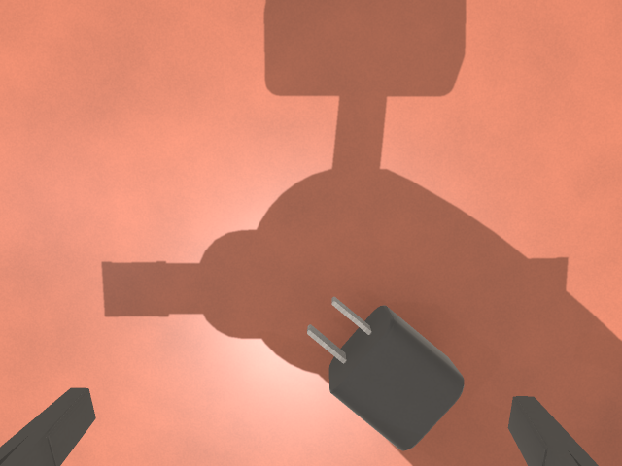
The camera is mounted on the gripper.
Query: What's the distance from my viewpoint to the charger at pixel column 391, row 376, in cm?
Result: Approx. 12.1 cm.
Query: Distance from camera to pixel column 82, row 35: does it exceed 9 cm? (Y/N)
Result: Y.
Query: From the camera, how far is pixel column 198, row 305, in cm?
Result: Approx. 15.0 cm.
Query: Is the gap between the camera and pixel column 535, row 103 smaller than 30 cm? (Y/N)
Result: Y.
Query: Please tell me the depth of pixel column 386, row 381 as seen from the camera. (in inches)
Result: Approx. 4.8 in.
